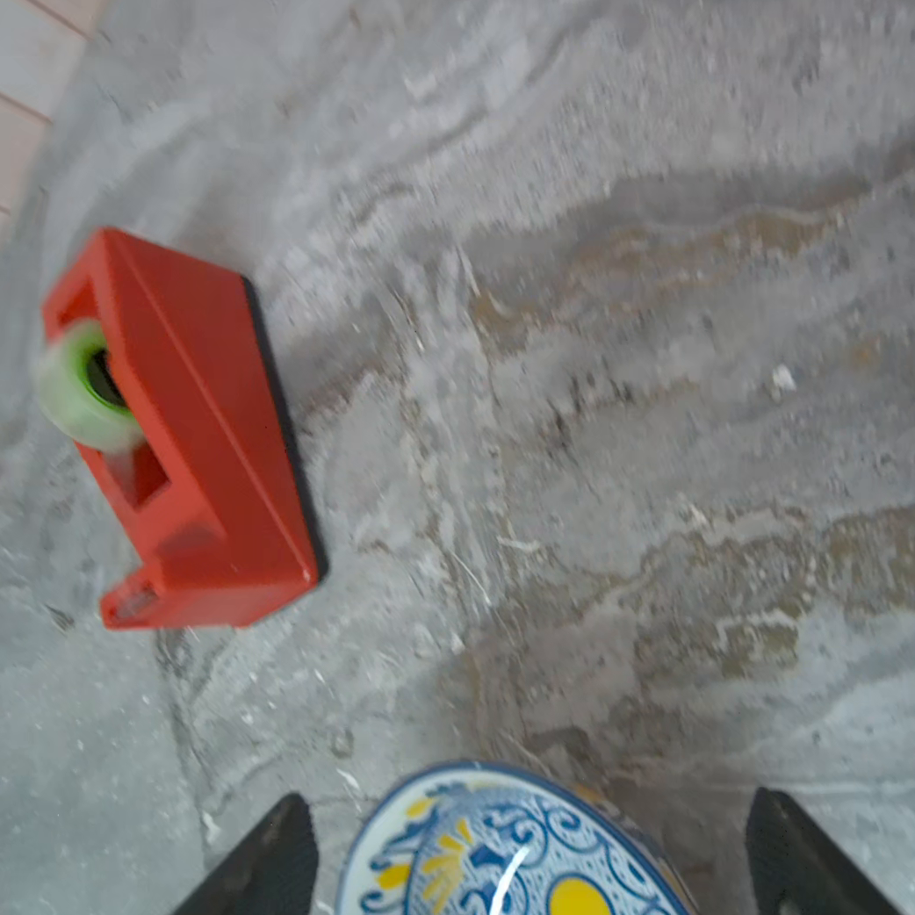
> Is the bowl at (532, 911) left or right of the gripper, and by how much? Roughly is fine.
left: 5 millimeters
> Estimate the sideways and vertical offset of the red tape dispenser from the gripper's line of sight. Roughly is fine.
left: 146 millimeters, up: 4 millimeters
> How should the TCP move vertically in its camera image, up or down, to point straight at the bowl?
down
